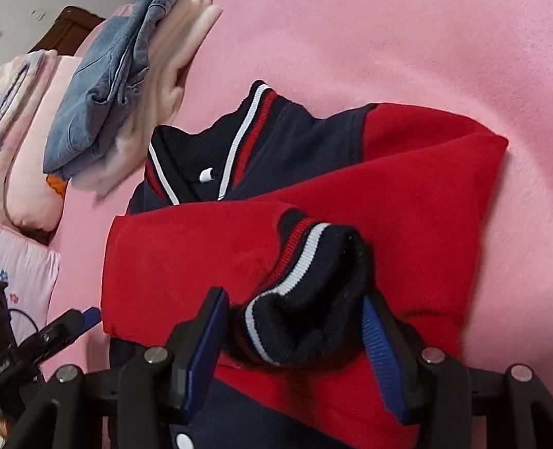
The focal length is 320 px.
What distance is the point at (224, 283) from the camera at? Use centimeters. The point at (224, 283) sits about 15.4 cm away.
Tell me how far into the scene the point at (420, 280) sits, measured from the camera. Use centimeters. The point at (420, 280) sits about 9.4 cm away.
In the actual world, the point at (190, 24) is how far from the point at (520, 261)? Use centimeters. My estimate is 43.0 cm.
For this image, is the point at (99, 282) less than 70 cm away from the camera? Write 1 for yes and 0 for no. 1
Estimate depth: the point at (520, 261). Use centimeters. Approximately 8.6 cm.
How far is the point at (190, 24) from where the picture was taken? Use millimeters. Somewhere near 345 mm.
